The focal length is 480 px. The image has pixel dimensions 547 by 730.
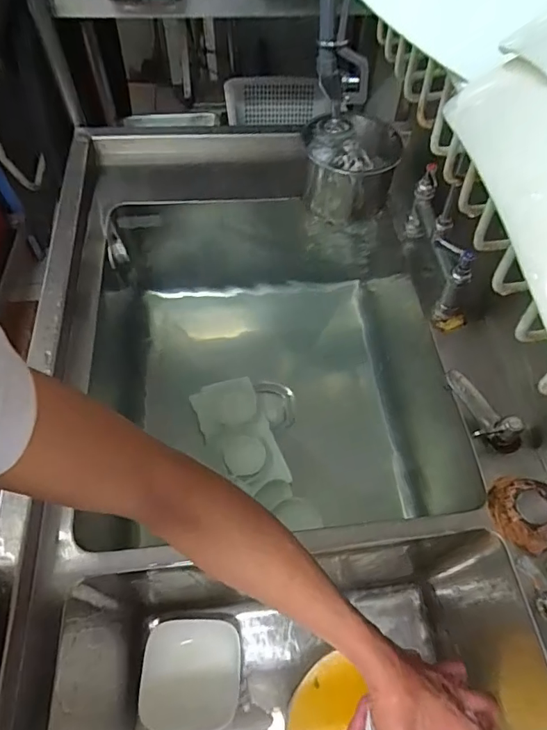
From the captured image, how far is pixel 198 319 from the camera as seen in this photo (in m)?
0.985

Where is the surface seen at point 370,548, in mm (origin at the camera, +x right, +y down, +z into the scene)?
(115, 217, 553)

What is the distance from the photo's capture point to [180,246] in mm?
1056

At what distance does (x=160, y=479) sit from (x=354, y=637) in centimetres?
21.2

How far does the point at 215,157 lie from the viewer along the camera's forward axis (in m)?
1.023

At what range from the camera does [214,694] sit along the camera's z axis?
2.389ft

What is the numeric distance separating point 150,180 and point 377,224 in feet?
1.616

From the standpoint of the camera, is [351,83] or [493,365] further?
[351,83]

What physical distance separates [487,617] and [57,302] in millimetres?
842

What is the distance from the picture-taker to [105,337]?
3.546 ft

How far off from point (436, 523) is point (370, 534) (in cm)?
8.5

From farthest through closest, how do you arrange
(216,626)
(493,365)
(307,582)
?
1. (216,626)
2. (493,365)
3. (307,582)

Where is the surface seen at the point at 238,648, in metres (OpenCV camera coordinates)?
(-0.058, 0.468, 0.773)

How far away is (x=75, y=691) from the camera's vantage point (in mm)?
536

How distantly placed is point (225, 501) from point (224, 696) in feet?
1.789

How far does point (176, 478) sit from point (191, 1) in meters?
0.893

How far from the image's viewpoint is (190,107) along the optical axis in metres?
1.477

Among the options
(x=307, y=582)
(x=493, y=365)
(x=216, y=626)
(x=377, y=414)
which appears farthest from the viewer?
(x=377, y=414)

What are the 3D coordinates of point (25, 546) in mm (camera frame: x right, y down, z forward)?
(-277, 203, 532)

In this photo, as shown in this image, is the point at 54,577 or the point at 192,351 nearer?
the point at 54,577

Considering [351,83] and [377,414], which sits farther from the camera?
[377,414]

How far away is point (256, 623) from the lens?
823mm

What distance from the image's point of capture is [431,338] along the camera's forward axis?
806 millimetres
